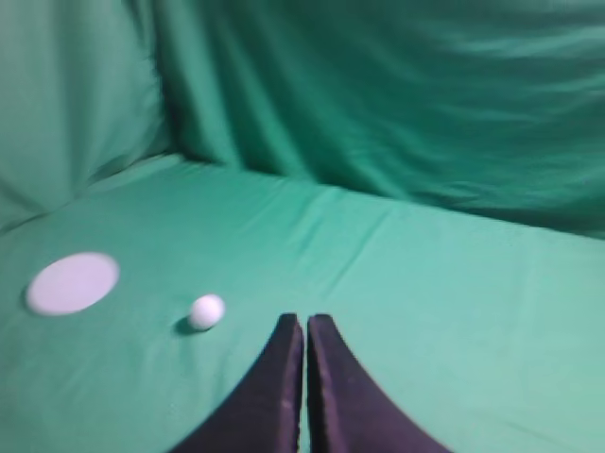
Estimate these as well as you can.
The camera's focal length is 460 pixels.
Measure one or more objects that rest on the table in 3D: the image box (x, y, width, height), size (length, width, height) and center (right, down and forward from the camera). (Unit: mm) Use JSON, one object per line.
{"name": "white ball", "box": [189, 294, 36, 36], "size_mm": [61, 32, 39], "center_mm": [-116, 111, 613]}

